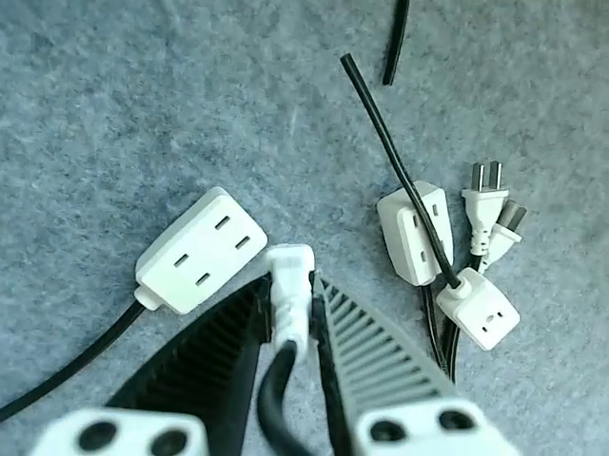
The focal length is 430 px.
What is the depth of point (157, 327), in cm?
19.4
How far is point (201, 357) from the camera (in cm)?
9.6
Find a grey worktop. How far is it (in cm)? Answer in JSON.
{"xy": [114, 96], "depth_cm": 16.0}
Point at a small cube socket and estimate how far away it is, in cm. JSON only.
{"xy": [481, 313], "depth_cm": 24.2}
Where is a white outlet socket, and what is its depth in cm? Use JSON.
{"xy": [200, 250], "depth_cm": 17.9}
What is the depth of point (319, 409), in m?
0.255
